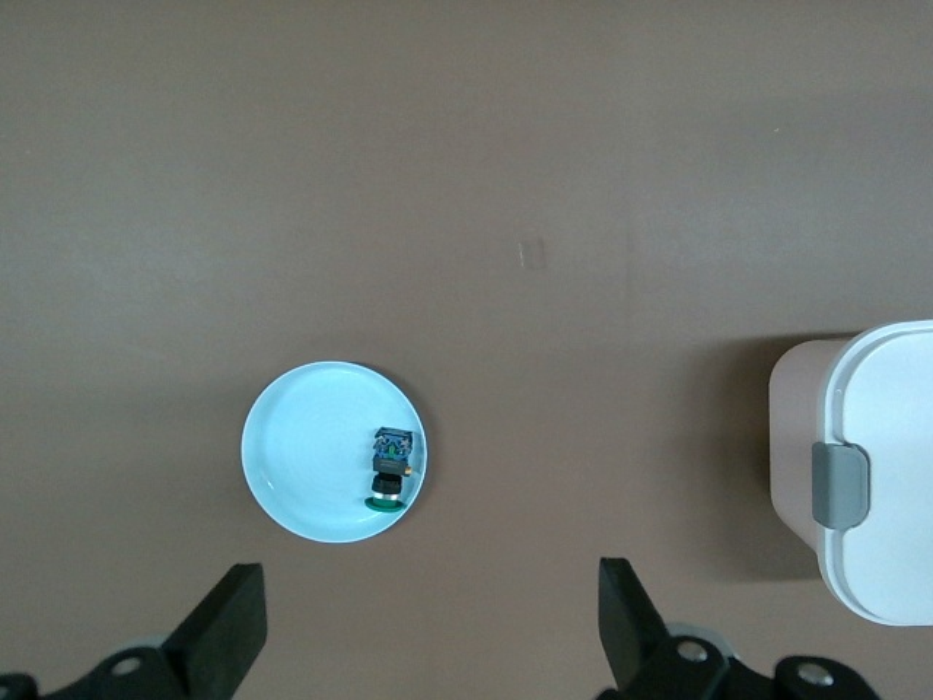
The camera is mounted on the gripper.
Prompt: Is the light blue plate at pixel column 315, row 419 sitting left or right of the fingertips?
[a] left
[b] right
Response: a

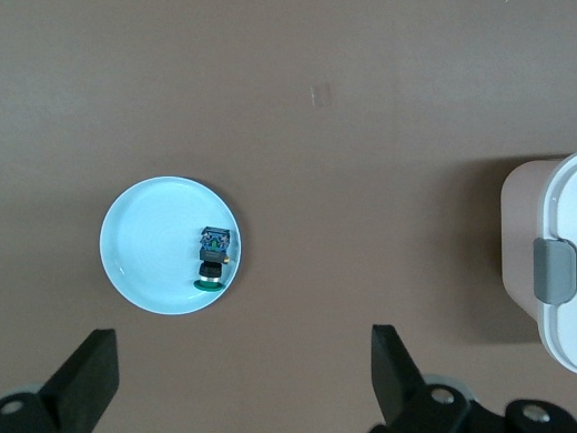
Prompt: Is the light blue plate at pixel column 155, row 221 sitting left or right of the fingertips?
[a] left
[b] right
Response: a

